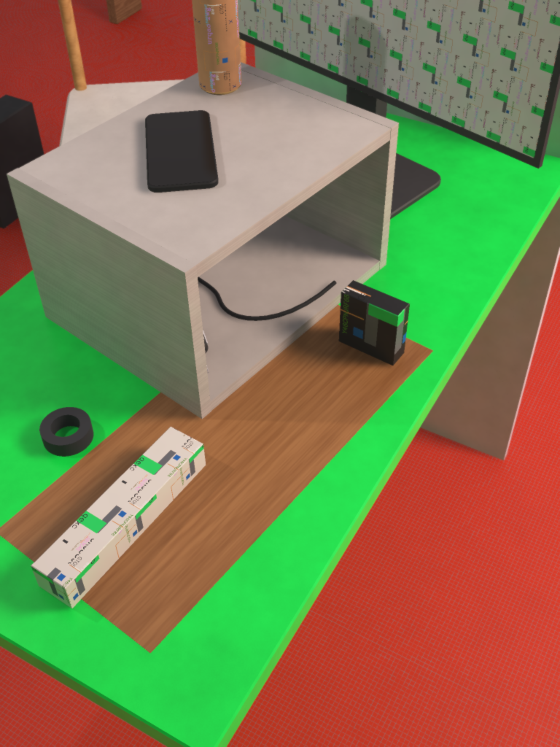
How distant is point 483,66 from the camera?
1.061m

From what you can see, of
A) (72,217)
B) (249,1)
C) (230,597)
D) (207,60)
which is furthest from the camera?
(249,1)

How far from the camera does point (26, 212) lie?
0.989 m

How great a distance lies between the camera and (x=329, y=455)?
952mm

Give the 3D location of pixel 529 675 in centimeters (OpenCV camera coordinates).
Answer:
(43.3, 52.5, 152.7)

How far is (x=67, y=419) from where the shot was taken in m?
0.979

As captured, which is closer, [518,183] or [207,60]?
[207,60]

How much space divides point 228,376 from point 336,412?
131 mm

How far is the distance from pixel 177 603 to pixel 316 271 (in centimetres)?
49.6

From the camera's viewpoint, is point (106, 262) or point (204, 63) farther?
point (204, 63)

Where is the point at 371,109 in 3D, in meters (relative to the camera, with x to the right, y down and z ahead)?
(0.129, -0.373, 1.242)

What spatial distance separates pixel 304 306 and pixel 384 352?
12.4 centimetres

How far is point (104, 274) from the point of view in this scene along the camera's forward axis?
0.950m

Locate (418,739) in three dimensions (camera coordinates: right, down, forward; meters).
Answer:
(0.228, 0.604, 1.453)

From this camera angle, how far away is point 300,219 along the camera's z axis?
48.12 inches

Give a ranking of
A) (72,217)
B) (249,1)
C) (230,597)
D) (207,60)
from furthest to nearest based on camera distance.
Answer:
(249,1), (207,60), (72,217), (230,597)

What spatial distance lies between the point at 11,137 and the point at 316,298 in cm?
157.2

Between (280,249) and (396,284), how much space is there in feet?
0.535

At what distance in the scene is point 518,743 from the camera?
1445mm

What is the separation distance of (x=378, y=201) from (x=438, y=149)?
33.7 centimetres

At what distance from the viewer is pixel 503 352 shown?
5.484 ft

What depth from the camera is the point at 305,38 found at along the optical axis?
4.089 feet

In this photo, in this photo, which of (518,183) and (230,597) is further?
(518,183)
